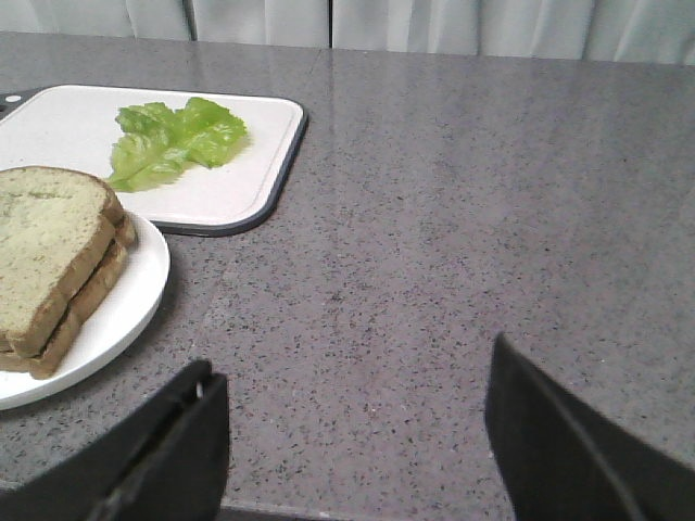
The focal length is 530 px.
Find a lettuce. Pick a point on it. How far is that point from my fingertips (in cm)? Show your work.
Where the fingertips would meet: pixel (358, 394), depth ~ 11.7 cm
Lettuce: pixel (174, 141), depth ~ 50.2 cm
Ahead = object depth - fingertip depth = 50.2 - 11.7 = 38.5 cm
Right of the fingertips ~ -16.2 cm
Down from the fingertips ~ -13.1 cm
Distance = sqrt(ahead**2 + right**2 + down**2) = sqrt(38.5**2 + (-16.2)**2 + (-13.1)**2) = 43.8 cm
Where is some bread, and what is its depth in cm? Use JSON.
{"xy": [48, 251], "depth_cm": 31.8}
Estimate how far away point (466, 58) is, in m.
0.722
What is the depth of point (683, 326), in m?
0.352
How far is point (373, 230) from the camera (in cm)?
42.9
